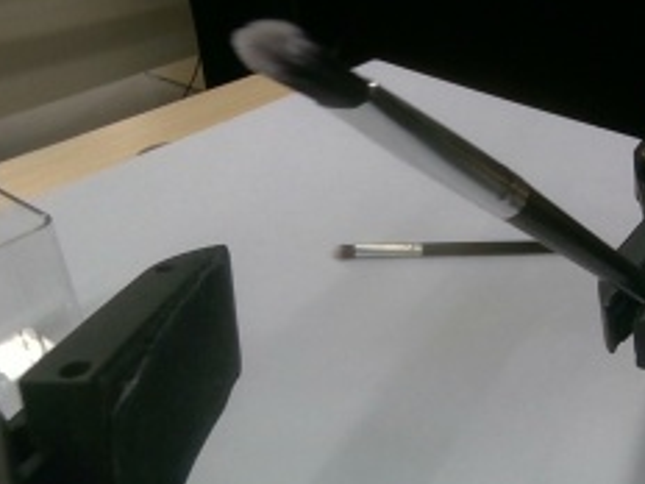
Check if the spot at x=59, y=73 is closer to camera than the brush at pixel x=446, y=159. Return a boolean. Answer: false
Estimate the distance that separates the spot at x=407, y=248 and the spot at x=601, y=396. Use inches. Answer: 5.6 in
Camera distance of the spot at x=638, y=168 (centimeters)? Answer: 19.4 cm
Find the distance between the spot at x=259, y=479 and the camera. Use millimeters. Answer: 247 mm
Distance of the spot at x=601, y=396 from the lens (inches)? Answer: 10.6 in
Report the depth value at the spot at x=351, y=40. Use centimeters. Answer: 139.0 cm
